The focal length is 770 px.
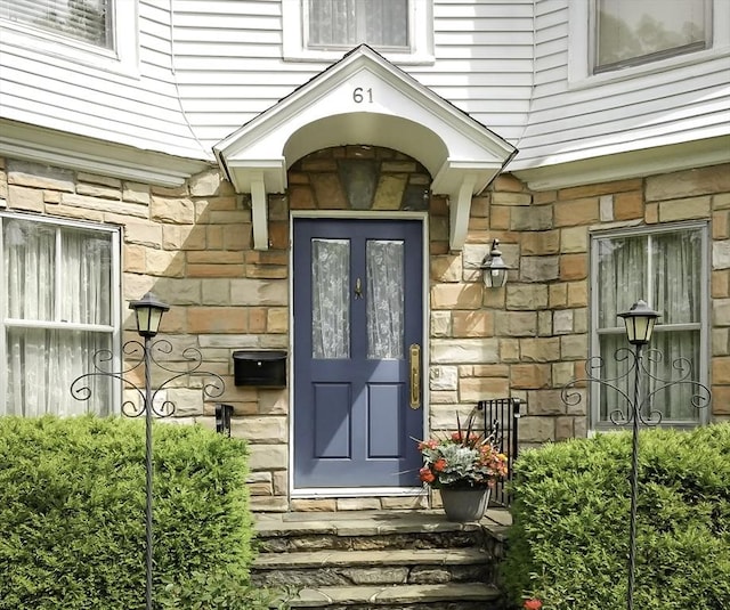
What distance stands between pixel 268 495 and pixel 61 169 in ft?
8.92

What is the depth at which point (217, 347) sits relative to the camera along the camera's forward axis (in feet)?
18.7

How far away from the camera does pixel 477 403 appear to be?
5.87 metres

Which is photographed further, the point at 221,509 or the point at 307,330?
the point at 307,330

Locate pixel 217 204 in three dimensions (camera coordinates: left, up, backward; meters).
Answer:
(1.10, 0.75, -5.78)

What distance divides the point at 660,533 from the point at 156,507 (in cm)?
269

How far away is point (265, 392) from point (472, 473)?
164 cm

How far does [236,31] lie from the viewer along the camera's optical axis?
5898 millimetres

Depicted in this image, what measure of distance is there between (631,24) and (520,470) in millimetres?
3553

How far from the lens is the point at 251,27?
592cm

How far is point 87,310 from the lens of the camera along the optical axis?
535 centimetres

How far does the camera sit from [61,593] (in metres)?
3.97

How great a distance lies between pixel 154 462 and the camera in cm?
414

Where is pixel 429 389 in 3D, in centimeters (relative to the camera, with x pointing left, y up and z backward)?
(-49, -64, -586)

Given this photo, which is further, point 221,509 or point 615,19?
point 615,19

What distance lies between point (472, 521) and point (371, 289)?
1.89 meters

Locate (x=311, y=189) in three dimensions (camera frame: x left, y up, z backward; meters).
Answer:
(0.40, 0.87, -5.87)

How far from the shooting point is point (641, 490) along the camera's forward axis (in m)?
4.20

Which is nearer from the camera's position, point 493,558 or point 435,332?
point 493,558

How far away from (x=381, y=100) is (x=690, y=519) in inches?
126

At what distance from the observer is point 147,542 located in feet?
12.9
